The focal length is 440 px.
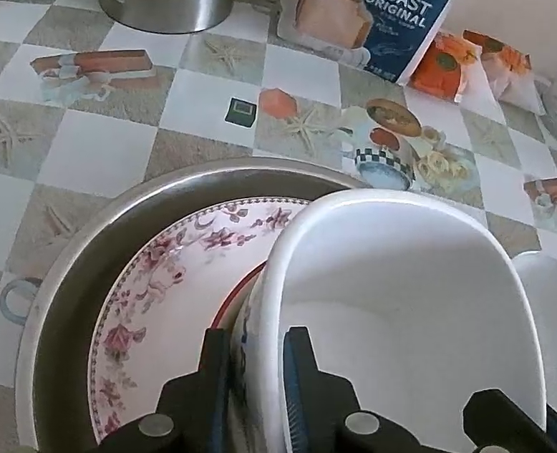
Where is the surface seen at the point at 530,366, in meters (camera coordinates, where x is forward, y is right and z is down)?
(0.131, 0.089, 0.049)

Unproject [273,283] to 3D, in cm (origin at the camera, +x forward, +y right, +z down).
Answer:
(9.7, -0.1, 1.3)

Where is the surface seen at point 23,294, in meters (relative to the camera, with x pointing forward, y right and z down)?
(0.207, -0.138, 0.037)

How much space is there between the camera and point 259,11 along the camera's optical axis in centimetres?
38.6

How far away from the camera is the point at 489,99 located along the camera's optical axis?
39.0 centimetres

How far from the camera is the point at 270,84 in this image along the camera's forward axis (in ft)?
1.095

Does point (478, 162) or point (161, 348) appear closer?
point (161, 348)

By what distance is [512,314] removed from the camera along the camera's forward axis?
140mm

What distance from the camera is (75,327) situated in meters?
0.159

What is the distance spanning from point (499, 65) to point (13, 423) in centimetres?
51.8

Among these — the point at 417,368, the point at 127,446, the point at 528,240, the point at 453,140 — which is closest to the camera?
the point at 127,446

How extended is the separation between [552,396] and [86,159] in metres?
0.346

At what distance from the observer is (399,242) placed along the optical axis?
144mm

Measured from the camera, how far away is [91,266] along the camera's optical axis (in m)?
0.174

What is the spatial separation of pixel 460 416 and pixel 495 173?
28.7 centimetres

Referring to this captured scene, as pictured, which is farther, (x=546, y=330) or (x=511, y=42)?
(x=511, y=42)

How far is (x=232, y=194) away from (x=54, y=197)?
113 mm

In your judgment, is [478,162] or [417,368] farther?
[478,162]

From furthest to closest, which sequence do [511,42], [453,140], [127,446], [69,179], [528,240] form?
1. [511,42]
2. [453,140]
3. [528,240]
4. [69,179]
5. [127,446]

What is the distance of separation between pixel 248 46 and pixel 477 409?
32.3cm

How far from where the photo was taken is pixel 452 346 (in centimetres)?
15.4

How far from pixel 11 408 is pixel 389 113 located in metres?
0.349

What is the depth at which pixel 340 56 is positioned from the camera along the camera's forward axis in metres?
0.369
